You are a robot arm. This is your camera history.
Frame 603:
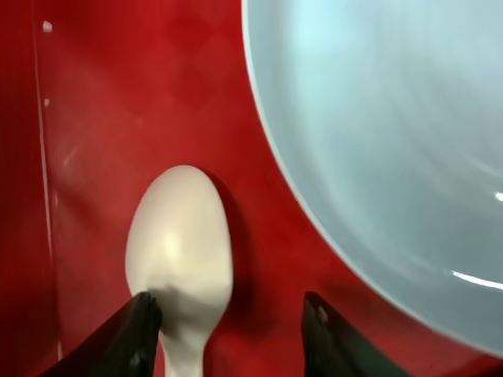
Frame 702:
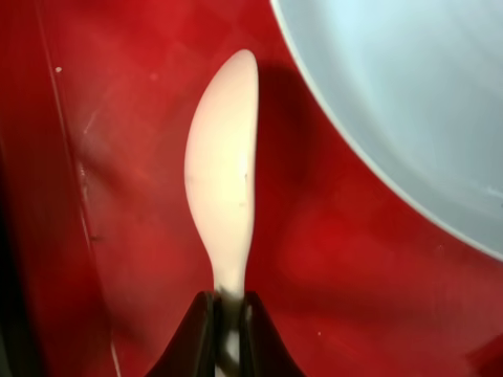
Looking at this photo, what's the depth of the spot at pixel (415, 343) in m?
0.101m
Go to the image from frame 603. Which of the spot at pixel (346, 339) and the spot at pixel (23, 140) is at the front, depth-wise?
the spot at pixel (346, 339)
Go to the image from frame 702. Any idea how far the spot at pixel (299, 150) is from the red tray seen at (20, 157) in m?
0.078m
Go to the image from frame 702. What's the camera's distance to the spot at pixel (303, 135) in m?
0.096m
